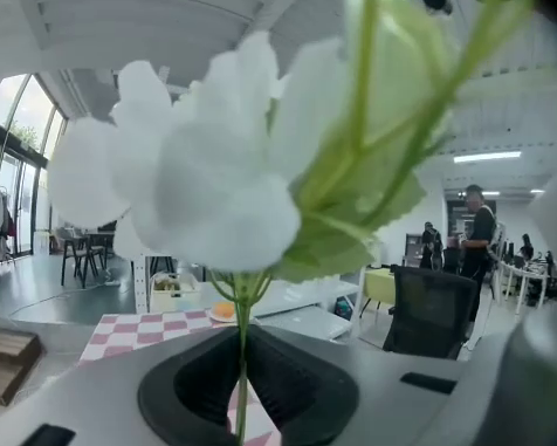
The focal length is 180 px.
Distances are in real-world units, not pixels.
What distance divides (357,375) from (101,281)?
2976 mm

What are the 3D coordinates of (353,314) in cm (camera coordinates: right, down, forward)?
(91.4, 102.7, 187.5)

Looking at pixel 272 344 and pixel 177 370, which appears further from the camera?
pixel 272 344

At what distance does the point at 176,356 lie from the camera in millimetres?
52

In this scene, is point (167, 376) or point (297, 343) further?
point (297, 343)

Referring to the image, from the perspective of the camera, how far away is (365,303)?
7.568ft

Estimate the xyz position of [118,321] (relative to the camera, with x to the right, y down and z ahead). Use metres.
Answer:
(-0.556, 0.347, 0.405)

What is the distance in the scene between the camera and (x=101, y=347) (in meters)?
0.26

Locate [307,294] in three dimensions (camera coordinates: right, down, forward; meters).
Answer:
(0.256, 0.593, 1.425)

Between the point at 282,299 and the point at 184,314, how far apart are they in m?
0.79

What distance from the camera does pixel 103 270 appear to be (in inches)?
78.43

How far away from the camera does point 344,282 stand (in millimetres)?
1992

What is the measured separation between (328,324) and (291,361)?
2.04m

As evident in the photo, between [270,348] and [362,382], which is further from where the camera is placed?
[270,348]

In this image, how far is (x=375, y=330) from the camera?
2.03m

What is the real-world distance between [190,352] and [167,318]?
2.193ft

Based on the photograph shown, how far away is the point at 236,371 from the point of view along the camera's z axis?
82mm

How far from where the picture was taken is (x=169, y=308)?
660 millimetres

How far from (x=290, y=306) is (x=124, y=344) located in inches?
40.49

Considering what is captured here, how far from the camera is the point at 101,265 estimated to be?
211.8 cm

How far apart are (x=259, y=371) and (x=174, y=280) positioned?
3.558ft
